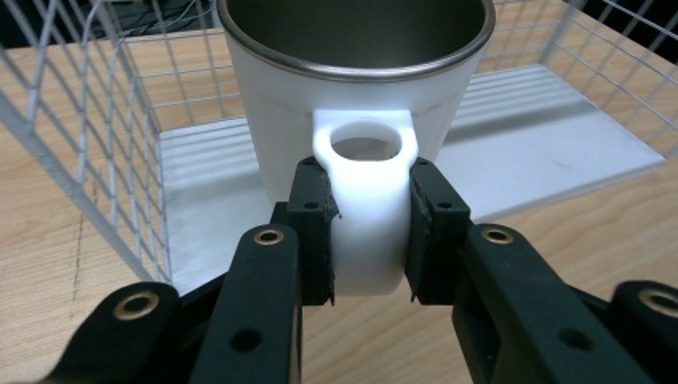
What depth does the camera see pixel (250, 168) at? It's about 25.6cm away.
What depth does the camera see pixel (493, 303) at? It's about 6.1cm away.
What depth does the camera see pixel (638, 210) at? It's about 27.6cm away.
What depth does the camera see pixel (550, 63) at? It's about 39.3cm away.
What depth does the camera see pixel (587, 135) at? It's about 31.2cm away.
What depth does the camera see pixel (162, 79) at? It's about 33.9cm away.
